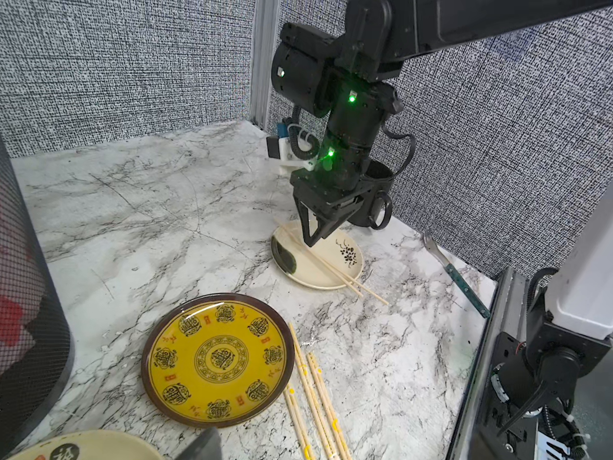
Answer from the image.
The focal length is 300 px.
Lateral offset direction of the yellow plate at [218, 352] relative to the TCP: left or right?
left

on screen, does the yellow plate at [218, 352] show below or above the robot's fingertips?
above

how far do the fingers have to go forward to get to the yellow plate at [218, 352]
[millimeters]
188 mm

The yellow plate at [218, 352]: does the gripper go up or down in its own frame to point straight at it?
down

